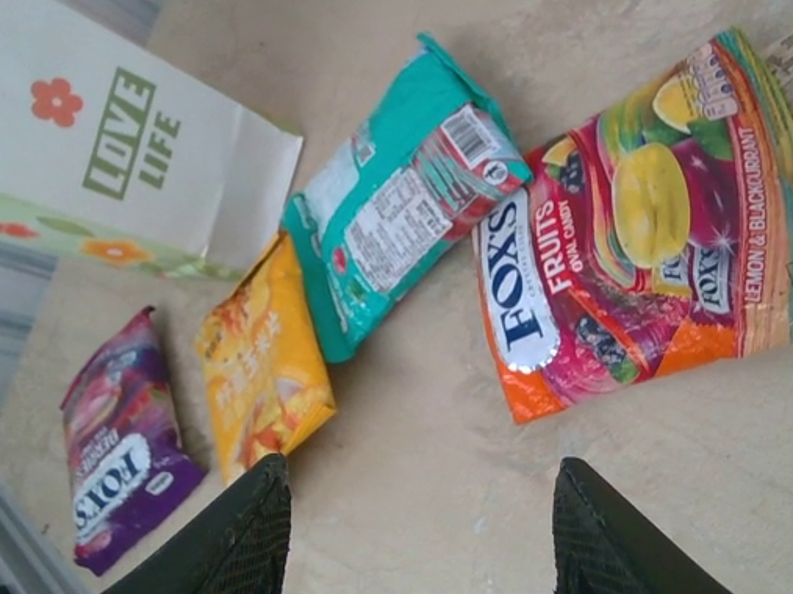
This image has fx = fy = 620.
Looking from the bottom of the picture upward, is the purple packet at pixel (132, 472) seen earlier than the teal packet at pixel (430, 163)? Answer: Yes.
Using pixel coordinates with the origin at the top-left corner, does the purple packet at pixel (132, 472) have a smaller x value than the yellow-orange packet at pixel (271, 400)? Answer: Yes.
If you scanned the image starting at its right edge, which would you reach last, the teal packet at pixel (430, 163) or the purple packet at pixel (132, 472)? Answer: The purple packet.
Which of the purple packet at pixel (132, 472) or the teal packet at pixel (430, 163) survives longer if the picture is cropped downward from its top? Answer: The purple packet.
